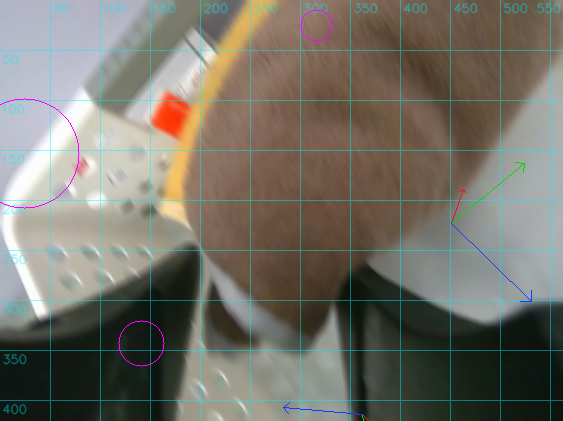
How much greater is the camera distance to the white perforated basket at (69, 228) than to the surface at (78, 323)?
9.2 centimeters
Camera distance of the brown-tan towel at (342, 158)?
11.1 centimeters
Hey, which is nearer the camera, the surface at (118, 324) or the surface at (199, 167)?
The surface at (118, 324)
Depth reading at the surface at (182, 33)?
13.9 centimeters
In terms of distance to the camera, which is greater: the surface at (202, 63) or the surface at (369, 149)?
The surface at (202, 63)
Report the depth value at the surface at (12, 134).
18.7 centimeters
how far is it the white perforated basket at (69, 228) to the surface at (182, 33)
9.6 centimeters
